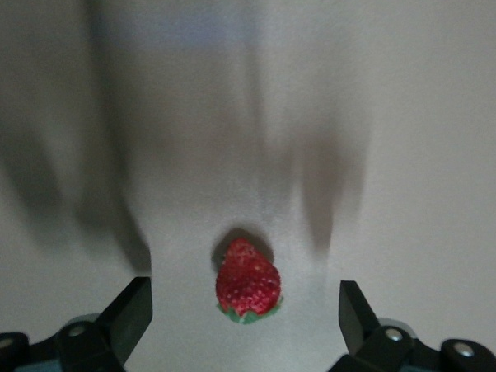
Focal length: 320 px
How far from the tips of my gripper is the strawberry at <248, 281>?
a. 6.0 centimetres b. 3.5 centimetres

b.

